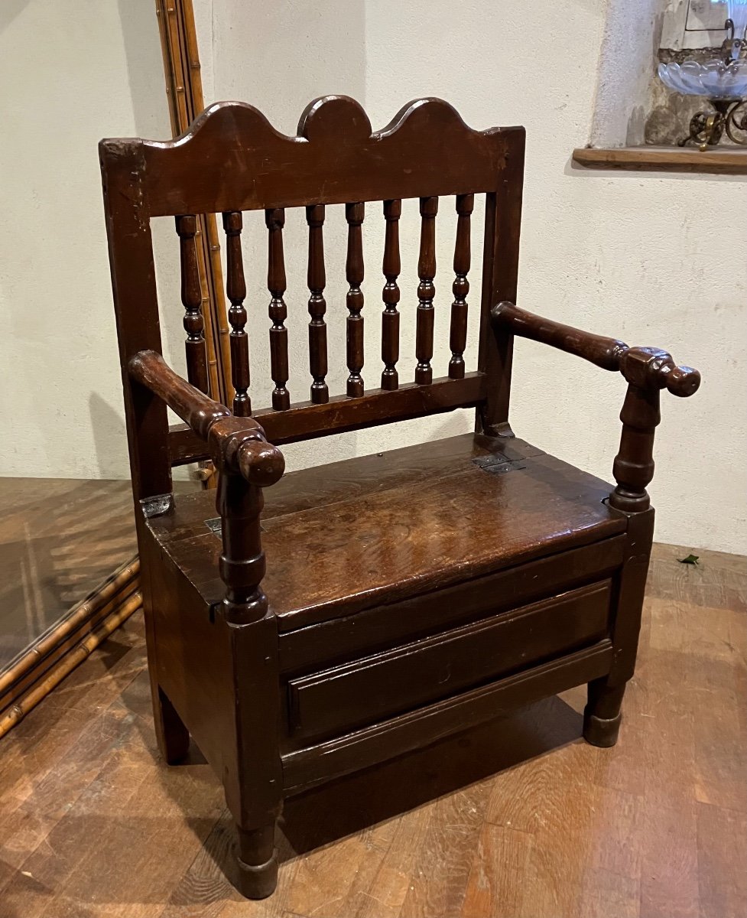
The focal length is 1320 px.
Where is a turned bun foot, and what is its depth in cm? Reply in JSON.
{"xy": [257, 862], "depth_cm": 222.3}
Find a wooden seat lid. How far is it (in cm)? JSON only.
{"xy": [399, 526], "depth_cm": 232.2}
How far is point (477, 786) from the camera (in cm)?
249.6
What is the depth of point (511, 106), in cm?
300.9
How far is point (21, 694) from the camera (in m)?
2.660
